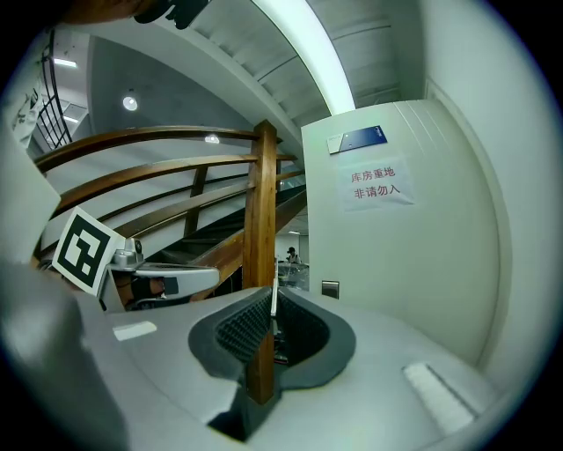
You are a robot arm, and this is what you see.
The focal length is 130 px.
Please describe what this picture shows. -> A wide-angle view from a gripper-mounted camera shows an indoor space with a wooden-railed staircase, a pale door bearing a red-lettered Chinese notice, and a black-and-white square marker at the left.
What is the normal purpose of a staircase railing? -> A staircase railing is normally used to support people and to prevent them from falling.
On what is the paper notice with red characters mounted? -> The notice is mounted on the pale door.
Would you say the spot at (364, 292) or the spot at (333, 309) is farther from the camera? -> The spot at (364, 292).
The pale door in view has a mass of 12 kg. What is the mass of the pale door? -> 12 kg
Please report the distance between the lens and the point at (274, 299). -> 9.8 centimetres.
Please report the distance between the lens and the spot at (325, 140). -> 62.5 centimetres.
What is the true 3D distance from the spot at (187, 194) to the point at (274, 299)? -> 216.6 centimetres.
